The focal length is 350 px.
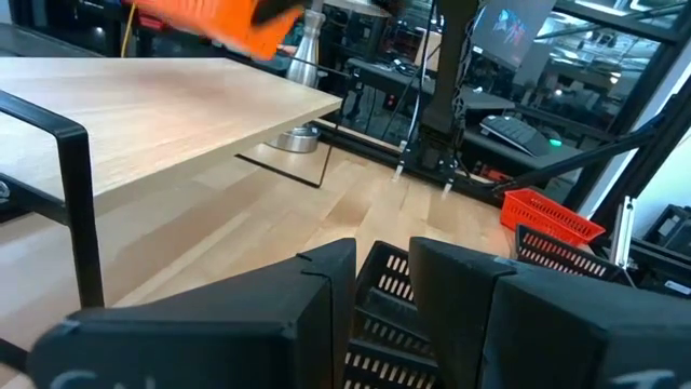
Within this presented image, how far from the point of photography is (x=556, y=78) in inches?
97.28

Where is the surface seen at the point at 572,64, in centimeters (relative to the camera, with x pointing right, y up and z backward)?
(157.0, 93.5, -242.4)

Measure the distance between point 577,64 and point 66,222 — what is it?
299.5 centimetres

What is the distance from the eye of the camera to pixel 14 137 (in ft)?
0.61

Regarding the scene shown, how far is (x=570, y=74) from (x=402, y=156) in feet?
7.53

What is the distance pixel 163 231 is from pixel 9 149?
8.76 inches

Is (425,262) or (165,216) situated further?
(165,216)

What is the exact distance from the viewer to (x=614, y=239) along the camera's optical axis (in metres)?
0.72

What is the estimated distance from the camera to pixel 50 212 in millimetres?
156

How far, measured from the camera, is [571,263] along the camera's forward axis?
0.56 meters

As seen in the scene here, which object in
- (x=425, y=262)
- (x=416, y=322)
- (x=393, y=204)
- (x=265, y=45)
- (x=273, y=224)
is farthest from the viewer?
(x=393, y=204)

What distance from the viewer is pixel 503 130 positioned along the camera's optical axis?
3.841 ft

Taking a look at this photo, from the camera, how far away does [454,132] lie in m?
0.69

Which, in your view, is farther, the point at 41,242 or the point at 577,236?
the point at 577,236

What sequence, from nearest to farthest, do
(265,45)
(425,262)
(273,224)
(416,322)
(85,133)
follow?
(425,262), (85,133), (265,45), (416,322), (273,224)

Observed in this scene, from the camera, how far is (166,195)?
461 mm

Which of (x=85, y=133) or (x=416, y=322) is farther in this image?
(x=416, y=322)

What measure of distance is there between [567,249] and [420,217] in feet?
0.79

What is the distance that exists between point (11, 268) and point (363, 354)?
0.30 metres

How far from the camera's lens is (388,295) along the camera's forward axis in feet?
1.30

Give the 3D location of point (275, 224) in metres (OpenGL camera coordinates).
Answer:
(-0.098, -0.035, -0.470)

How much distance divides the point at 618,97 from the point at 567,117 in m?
0.33

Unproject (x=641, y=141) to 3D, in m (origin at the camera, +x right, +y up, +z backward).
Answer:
(0.591, 0.114, -0.697)
